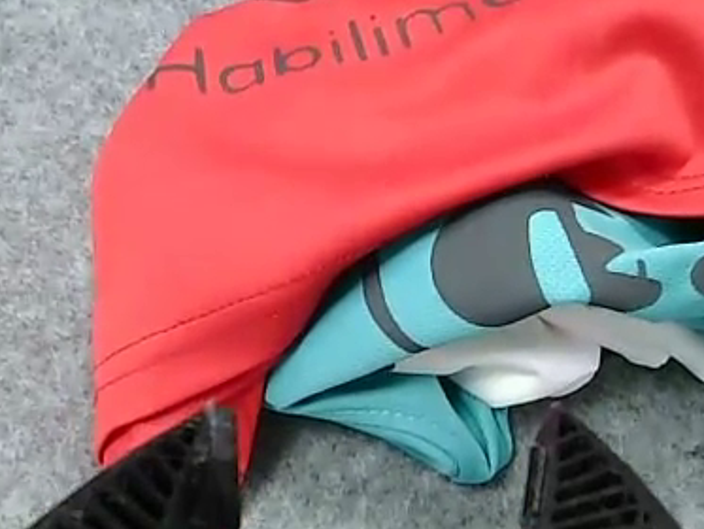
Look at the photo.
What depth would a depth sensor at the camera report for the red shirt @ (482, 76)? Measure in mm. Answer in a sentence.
From the viewpoint of this photo, the red shirt @ (482, 76) is 200 millimeters away.
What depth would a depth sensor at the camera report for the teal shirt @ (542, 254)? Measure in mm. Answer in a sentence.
The range from the camera to the teal shirt @ (542, 254) is 180 millimeters.
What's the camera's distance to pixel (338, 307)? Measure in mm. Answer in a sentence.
Pixel (338, 307) appears at a camera distance of 190 millimeters.
